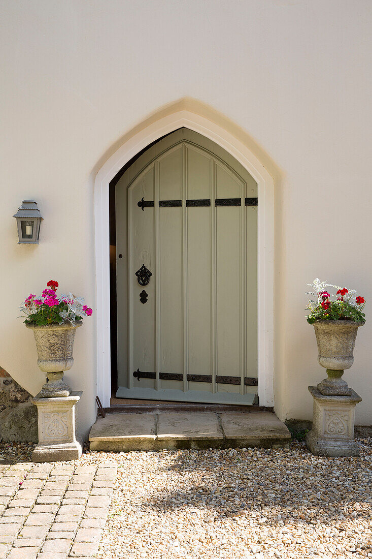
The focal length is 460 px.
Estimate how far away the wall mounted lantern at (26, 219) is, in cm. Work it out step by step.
Edge pixels: (27, 200), (27, 243)
Real size ≈ 31.6 cm
Apparent size = 243 - 200 = 43 px
Distance = focal length × real size / apparent size = 460 × 31.6 / 43 = 338.0 cm
